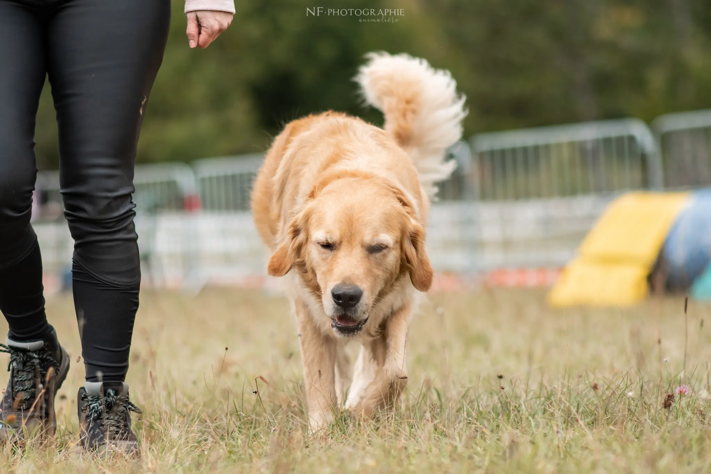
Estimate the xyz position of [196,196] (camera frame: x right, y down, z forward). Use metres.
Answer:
(-2.31, -0.59, 23.19)

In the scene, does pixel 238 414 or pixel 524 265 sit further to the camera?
pixel 524 265

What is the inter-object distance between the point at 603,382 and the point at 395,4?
2125 inches

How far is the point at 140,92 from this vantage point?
493 centimetres

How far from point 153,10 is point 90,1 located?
9.4 inches

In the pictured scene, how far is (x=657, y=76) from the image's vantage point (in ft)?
185

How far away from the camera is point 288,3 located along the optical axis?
56.7 metres

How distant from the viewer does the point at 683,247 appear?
13.6 m

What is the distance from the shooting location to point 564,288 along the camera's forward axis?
555 inches

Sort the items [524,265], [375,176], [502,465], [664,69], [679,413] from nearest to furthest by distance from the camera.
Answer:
[502,465] < [679,413] < [375,176] < [524,265] < [664,69]

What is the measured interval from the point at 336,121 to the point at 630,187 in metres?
12.8

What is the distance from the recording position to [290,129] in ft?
24.7

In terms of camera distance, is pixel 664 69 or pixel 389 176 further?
pixel 664 69

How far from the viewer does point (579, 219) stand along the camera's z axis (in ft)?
64.1

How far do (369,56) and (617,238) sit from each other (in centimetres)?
662

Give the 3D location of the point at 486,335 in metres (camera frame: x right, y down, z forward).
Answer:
(0.84, 0.63, 10.20)

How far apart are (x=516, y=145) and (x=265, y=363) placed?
42.0 ft

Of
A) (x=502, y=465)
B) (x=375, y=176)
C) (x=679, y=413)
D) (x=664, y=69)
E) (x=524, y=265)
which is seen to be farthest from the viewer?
(x=664, y=69)

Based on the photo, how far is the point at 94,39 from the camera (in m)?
4.71

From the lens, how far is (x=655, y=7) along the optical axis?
57937mm

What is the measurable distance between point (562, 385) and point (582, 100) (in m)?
56.8

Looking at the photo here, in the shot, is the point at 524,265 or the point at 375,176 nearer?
the point at 375,176

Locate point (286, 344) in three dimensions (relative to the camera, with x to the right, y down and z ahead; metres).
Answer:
(-0.43, 0.66, 9.81)
